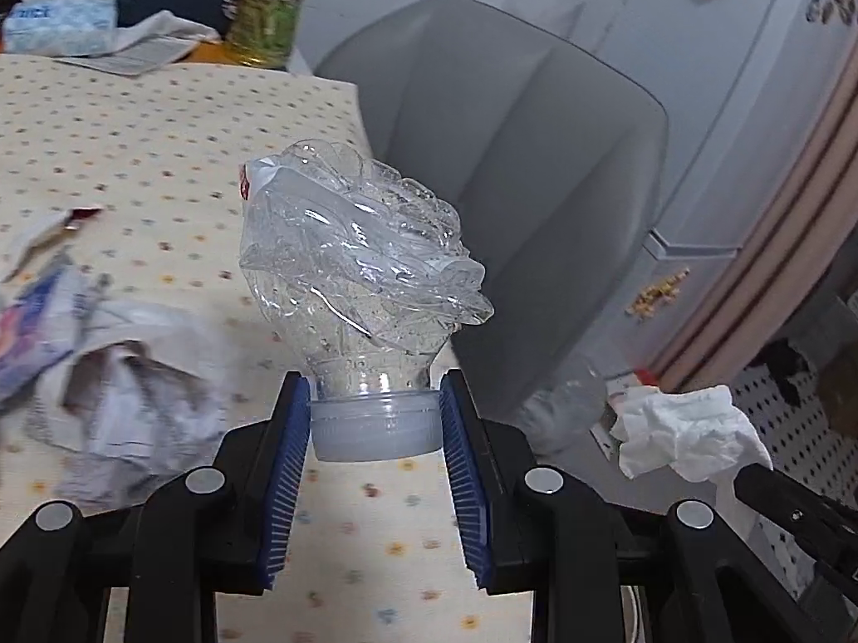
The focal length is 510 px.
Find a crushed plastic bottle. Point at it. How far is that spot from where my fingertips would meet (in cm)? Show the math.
Where the fingertips would meet: pixel (370, 390), depth ≈ 13.1 cm
Crushed plastic bottle: pixel (355, 262), depth ≈ 11.4 cm
Forward = object depth − fingertip depth = 11.4 − 13.1 = -1.7 cm
Right of the fingertips ≈ -0.3 cm
Down from the fingertips ≈ -3.3 cm
Total distance = √(forward² + right² + down²) = √((-1.7)² + (-0.3)² + (-3.3)²) = 3.7 cm
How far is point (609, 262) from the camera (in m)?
0.474
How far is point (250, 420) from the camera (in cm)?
23.6
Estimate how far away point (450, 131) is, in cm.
64.4
